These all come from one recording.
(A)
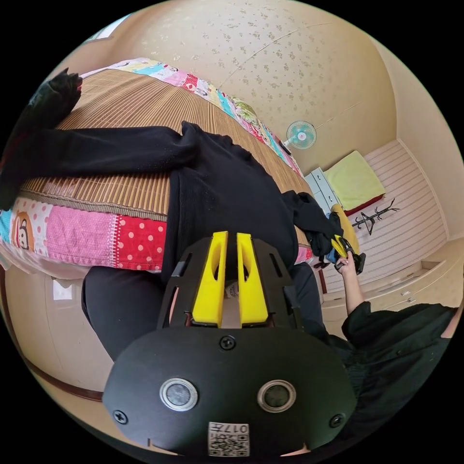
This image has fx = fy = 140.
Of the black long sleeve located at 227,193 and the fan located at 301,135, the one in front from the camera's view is the black long sleeve.
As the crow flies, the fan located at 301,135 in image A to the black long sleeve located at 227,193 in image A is one hundred eighty-two centimetres.
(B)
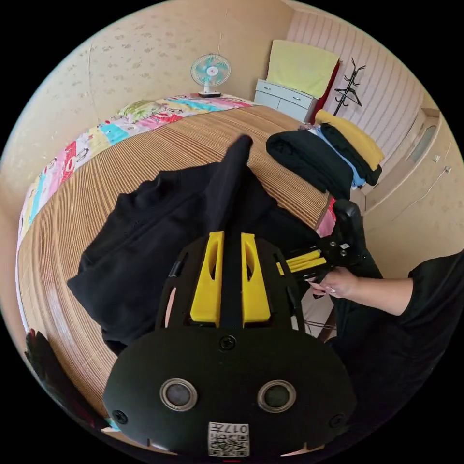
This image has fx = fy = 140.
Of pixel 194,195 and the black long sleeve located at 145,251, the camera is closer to the black long sleeve located at 145,251.
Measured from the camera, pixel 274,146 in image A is one hundred twenty-six centimetres away.
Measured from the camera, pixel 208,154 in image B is forty-three centimetres away.
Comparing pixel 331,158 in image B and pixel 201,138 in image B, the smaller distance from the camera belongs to pixel 331,158 in image B.
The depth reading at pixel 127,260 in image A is eighteen centimetres.
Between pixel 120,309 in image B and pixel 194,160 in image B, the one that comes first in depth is pixel 120,309 in image B.
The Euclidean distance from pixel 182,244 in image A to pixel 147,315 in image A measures thirteen centimetres.
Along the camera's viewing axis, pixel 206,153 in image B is forty-three centimetres out.
